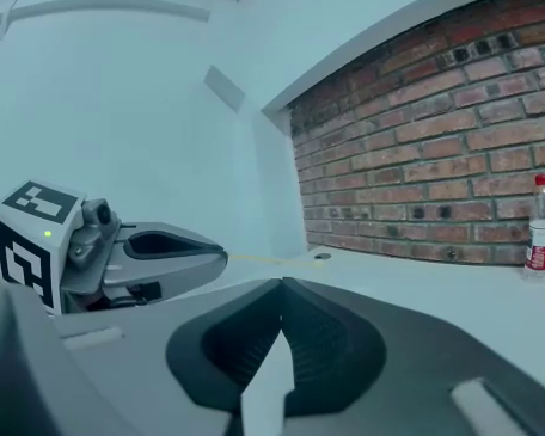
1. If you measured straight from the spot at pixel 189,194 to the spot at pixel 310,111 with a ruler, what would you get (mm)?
613mm
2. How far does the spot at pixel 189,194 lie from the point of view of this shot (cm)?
70.6cm
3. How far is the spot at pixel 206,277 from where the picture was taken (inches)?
5.9in
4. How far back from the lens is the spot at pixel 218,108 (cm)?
74.6cm
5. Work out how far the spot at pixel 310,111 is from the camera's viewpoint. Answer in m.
0.670m
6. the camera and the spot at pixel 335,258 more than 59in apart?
no
